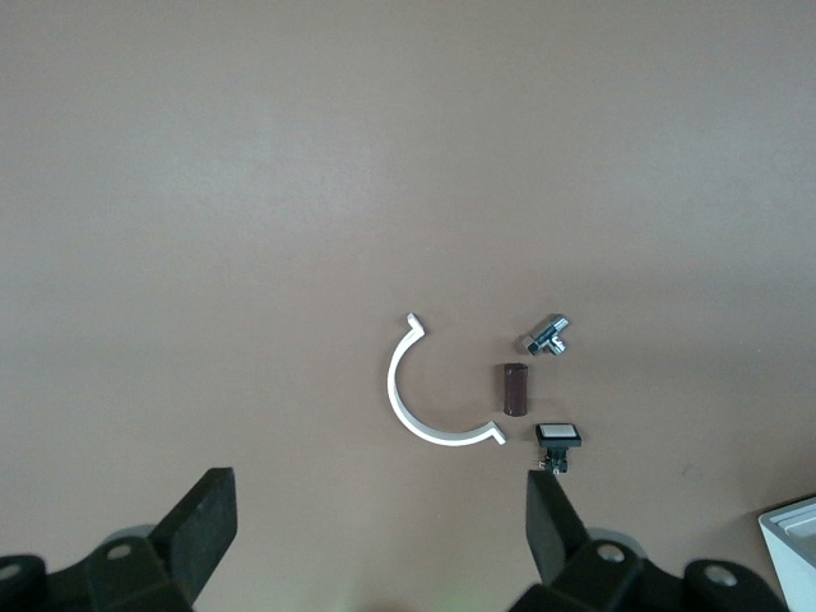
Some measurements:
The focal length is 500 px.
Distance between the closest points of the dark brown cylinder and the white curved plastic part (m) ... 0.02
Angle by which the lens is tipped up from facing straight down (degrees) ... 10
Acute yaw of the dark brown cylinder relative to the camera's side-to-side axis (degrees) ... 88
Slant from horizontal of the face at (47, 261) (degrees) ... 0
